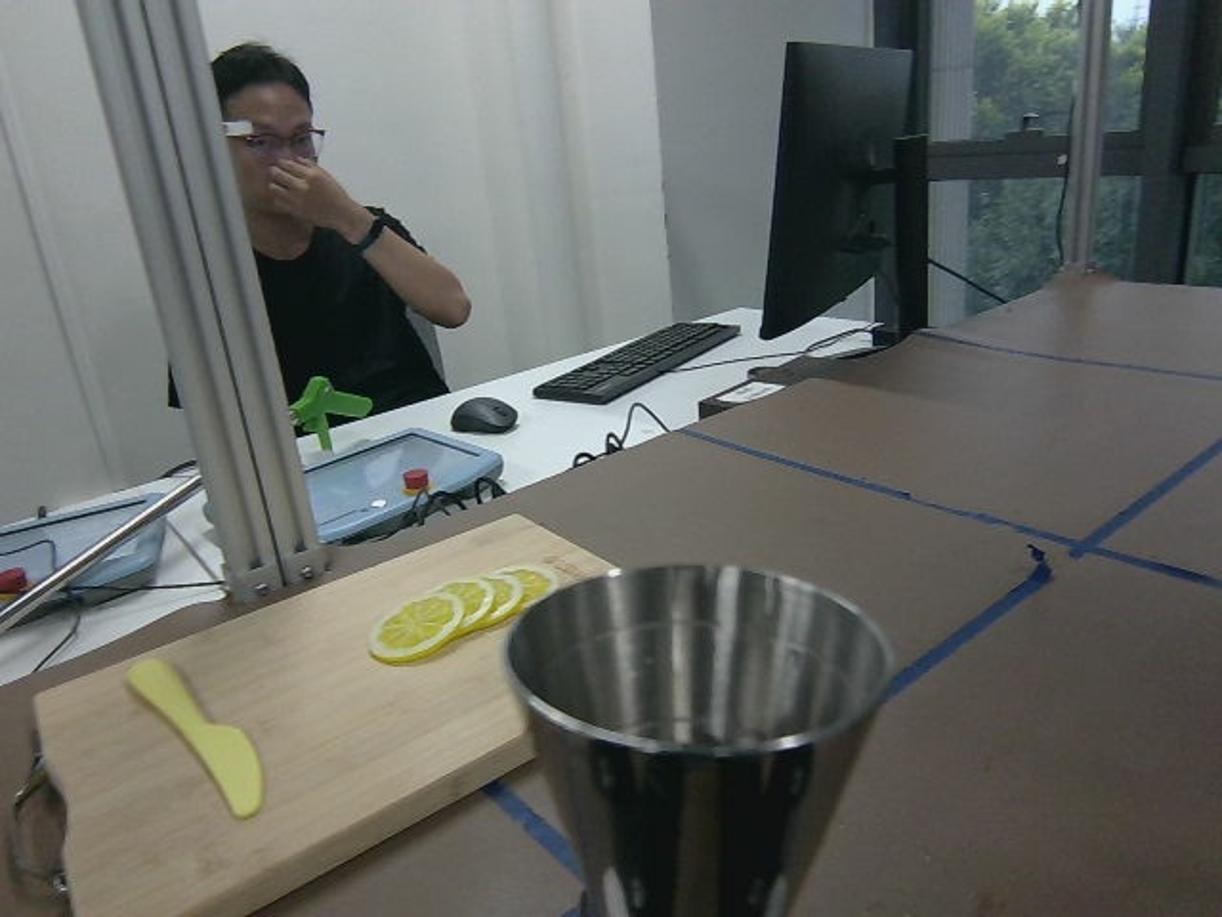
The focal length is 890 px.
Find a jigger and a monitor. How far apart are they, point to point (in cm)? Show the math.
Jigger: at (701, 702), depth ≈ 13.5 cm
Monitor: at (850, 199), depth ≈ 114.6 cm
Difference in the image plane ≈ 47.8 cm
Depth difference = 114.6 - 13.5 = 101.1 cm
Distance = √(difference in the image plane² + depth difference²) = √(47.8² + 101.1²) = 111.8 cm
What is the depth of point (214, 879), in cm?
36.5
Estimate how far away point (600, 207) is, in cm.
261.0
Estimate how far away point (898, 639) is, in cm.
50.3
